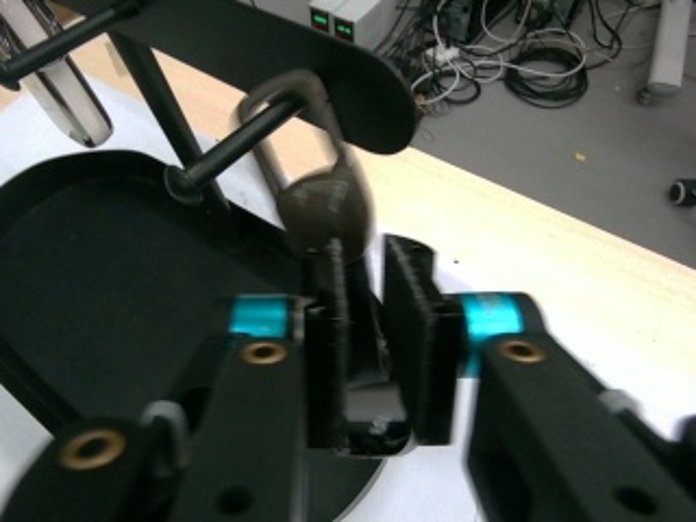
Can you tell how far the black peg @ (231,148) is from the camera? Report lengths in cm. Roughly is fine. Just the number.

9

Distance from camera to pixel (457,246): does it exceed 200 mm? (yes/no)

Yes.

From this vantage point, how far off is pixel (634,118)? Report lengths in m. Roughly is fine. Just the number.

1.24

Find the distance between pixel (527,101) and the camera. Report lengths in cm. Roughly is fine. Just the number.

129

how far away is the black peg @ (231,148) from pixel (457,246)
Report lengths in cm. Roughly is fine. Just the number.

25

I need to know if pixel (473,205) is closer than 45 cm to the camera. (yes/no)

Yes.

